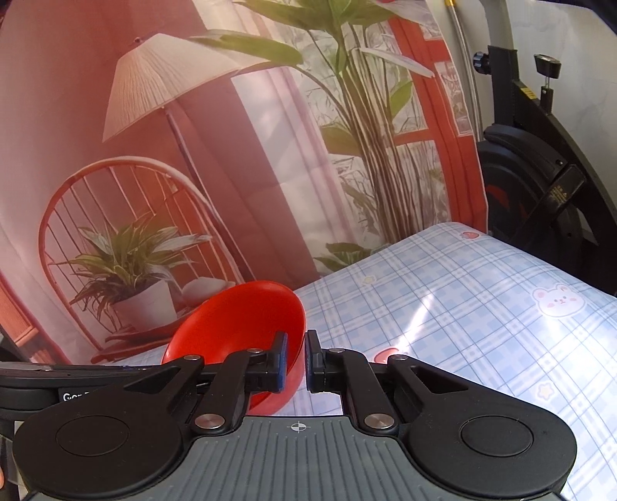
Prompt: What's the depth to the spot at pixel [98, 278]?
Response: 461 mm.

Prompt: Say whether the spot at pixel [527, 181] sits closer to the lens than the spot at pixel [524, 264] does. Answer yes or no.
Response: No.

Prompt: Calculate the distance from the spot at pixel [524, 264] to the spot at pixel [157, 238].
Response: 540 mm.

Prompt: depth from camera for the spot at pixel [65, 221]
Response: 397 mm.

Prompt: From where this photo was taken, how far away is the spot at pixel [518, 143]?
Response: 410 mm.

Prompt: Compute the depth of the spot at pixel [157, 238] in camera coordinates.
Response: 452 mm.

